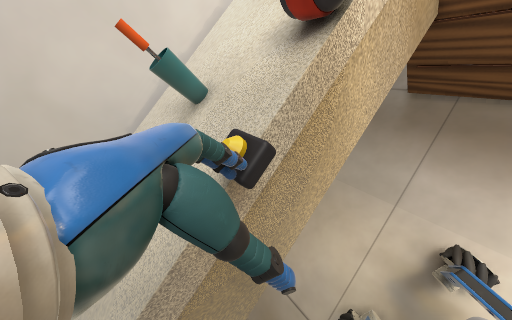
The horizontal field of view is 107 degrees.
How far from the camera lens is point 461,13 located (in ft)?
2.041

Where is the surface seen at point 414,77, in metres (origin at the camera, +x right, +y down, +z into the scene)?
(0.749, -0.390, 0.907)

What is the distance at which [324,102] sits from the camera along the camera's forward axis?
1.433 feet

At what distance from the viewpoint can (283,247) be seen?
55.1cm

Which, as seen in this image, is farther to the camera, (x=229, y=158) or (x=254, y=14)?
(x=254, y=14)

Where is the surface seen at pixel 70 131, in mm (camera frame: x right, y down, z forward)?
(-669, -103, 692)

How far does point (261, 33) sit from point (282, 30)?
8.1 cm

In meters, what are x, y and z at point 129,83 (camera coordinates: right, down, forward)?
(-0.493, -0.298, 0.748)

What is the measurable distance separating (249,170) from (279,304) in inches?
37.12

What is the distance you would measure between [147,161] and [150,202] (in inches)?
0.63

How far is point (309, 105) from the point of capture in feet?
1.186

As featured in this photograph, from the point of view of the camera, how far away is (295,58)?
1.174 ft

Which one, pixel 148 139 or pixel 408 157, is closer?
pixel 148 139

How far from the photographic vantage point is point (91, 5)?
0.621 metres

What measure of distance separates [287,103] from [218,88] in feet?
0.796

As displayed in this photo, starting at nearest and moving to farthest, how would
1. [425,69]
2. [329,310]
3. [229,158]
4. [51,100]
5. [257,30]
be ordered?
[229,158], [257,30], [51,100], [329,310], [425,69]

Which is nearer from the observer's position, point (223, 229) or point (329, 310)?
point (223, 229)

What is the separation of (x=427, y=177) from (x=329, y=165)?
557 mm

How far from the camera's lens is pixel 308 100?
0.355 meters

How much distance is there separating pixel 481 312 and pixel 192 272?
2.831ft

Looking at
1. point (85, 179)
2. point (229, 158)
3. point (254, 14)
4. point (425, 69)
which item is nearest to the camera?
point (85, 179)

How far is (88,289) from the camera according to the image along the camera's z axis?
49 millimetres

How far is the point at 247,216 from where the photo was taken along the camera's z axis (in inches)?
16.04
